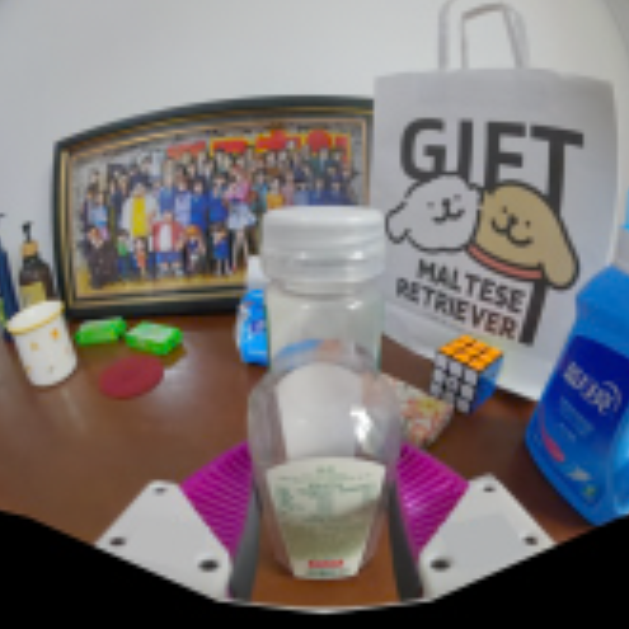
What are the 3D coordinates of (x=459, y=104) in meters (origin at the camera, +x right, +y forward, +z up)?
(0.148, 0.269, 0.217)

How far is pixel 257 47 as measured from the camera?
1.450 feet

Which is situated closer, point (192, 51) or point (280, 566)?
point (280, 566)

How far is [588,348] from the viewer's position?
0.169 m

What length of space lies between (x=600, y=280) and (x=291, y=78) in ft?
1.816

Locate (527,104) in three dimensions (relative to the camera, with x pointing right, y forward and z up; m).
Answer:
(0.194, 0.209, 0.193)

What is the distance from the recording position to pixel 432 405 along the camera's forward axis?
28.2 cm

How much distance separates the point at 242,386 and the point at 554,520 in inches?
13.25

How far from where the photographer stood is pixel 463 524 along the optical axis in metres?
0.073

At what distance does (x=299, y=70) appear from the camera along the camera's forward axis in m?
0.470

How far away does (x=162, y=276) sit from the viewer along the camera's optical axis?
50.6 centimetres

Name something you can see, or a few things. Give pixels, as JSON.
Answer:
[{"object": "table", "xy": [51, 459]}]

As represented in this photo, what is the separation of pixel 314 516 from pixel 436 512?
4.7 centimetres

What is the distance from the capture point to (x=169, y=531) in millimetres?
70

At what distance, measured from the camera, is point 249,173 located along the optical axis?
0.481 metres

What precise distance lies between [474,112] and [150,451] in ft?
1.477

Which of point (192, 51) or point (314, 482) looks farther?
point (192, 51)
